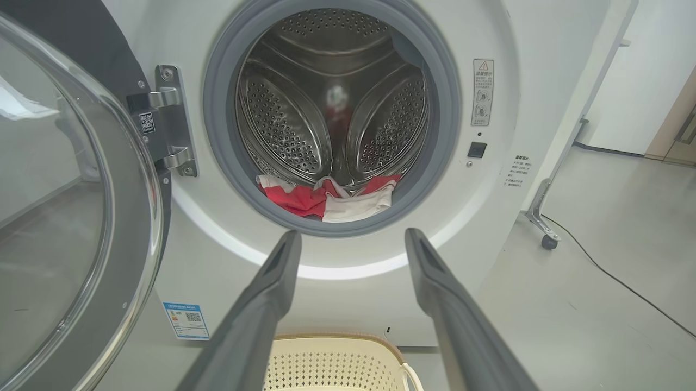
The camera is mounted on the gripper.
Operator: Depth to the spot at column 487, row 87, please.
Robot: 34.1 centimeters
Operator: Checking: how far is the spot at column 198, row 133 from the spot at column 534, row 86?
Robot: 43.7 centimeters
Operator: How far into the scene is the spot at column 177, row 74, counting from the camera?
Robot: 30.3 centimeters
